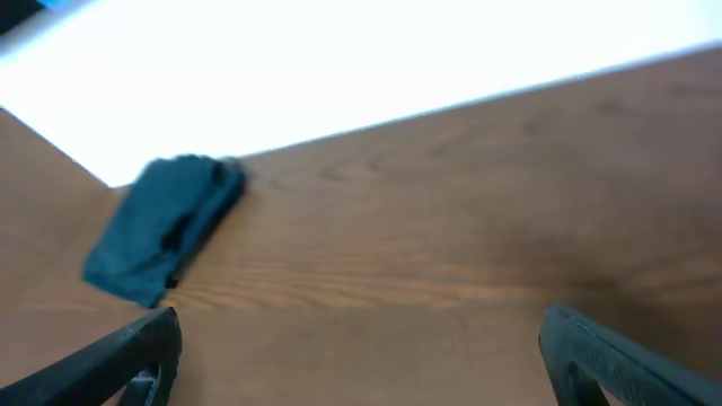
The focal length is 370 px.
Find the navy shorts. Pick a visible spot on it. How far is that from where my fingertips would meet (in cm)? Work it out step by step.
Where the fingertips would meet: pixel (356, 335), depth ≈ 9.5 cm
Navy shorts: pixel (164, 230), depth ≈ 61.7 cm
Ahead = object depth − fingertip depth = 61.7 − 9.5 = 52.2 cm
Right of the fingertips ≈ -32.8 cm
Down from the fingertips ≈ 1.5 cm
Distance = √(ahead² + right² + down²) = √(52.2² + (-32.8)² + 1.5²) = 61.7 cm
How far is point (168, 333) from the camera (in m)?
0.09
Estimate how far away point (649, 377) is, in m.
0.06
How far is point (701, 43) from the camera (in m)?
0.46
